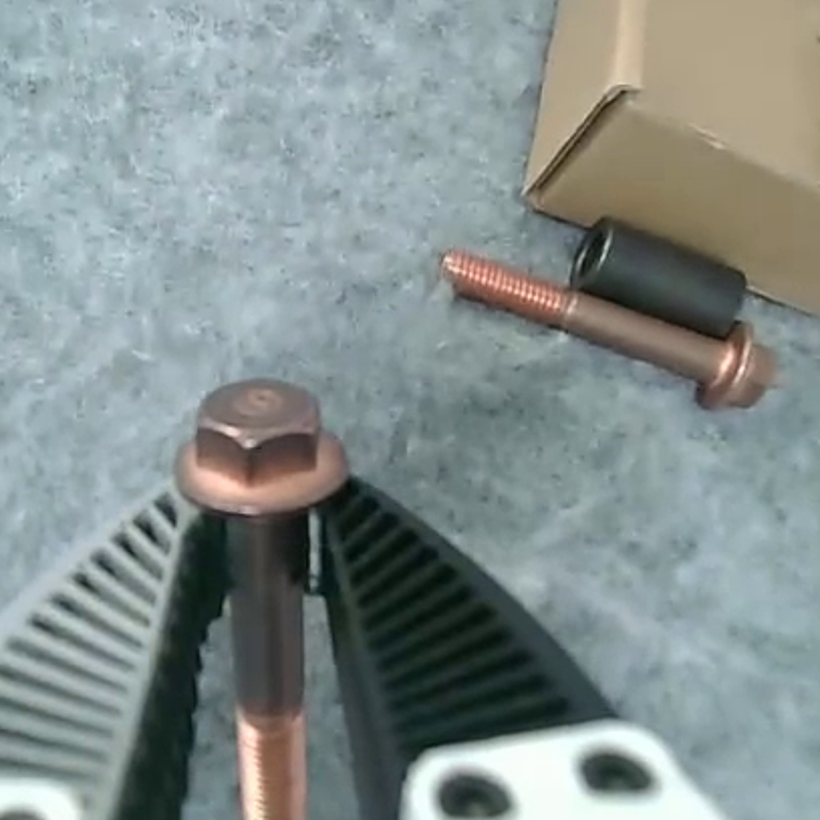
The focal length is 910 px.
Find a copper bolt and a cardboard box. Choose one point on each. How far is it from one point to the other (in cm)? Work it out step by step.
Copper bolt: pixel (730, 369), depth: about 18.8 cm
Cardboard box: pixel (720, 168), depth: about 18.7 cm
Gap across the image: about 4.1 cm
Depth gap = 18.8 - 18.7 = 0.1 cm
Distance = sqrt(gap across the image^2 + depth gap^2) = sqrt(4.1^2 + 0.1^2) = 4.1 cm
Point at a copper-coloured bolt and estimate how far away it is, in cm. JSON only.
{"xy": [258, 464], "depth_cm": 11.3}
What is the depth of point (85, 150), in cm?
18.7
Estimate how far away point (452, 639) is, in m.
0.095
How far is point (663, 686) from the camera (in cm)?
16.7
